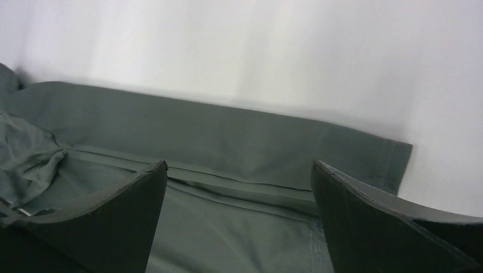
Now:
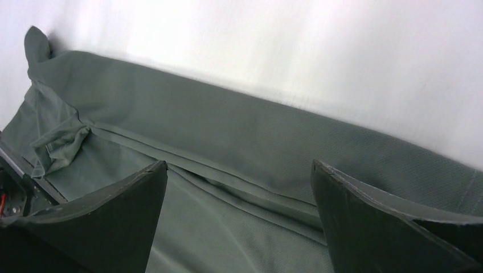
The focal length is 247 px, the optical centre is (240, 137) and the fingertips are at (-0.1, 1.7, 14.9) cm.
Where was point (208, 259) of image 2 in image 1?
[195, 253]
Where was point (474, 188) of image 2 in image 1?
[395, 155]
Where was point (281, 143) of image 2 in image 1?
[247, 140]
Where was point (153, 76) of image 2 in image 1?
[128, 97]
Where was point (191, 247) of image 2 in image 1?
[178, 245]
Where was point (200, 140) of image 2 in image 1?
[176, 149]
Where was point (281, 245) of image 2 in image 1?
[256, 225]
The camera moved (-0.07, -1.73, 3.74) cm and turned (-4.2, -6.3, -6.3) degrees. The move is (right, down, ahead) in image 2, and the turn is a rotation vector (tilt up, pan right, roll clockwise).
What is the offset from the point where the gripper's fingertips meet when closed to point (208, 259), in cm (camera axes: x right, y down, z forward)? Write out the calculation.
Match in image 1: (195, 253)
Lens distortion: small
Without the rotation = (195, 253) rotated by (4.2, 6.3, 6.3) degrees = (213, 226)
Parallax in y = 226 − 259 = -33 px
Pixels from centre = 226 − 137 = 89 px
Depth = (focal length × move down − pixels from centre × move ahead) / parallax = (247 × (-1.73) − 89 × 3.74) / (-33) = (-427.31 − 332.86) / (-33) = -760.17 / (-33) = 23.0 cm
Right of the camera = (x − centre x) × depth / focal length = (208 − 240) × 23.0 / 247 = -3.0 cm
Down from the camera = (y − centre y) × depth / focal length = (259 − 137) × 23.0 / 247 = 11.4 cm
Offset = (right, down, depth) − fingertips = (-3.0, 11.4, 23.0) − (-0.1, 1.7, 14.9) = (-2.9, 9.7, 8.1) cm
Between the fingers? no
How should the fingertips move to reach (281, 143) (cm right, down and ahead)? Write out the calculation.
Match in image 1: (247, 140)
Lens distortion: small
Without the rotation = (247, 140) rotated by (4.2, 6.3, 6.3) degrees = (275, 124)
Parallax in y = 124 − 143 = -19 px
Pixels from centre = 124 − 137 = -13 px
Depth = (focal length × move down − pixels from centre × move ahead) / parallax = (247 × (-1.73) − (-13) × 3.74) / (-19) = (-427.31 − (-48.62)) / (-19) = -378.69 / (-19) = 19.9 cm
Right of the camera = (x − centre x) × depth / focal length = (281 − 240) × 19.9 / 247 = 3.3 cm
Down from the camera = (y − centre y) × depth / focal length = (143 − 137) × 19.9 / 247 = 0.5 cm
Offset = (right, down, depth) − fingertips = (3.3, 0.5, 19.9) − (-0.1, 1.7, 14.9) = (3.4, -1.2, 5.0) cm
Between the fingers? no
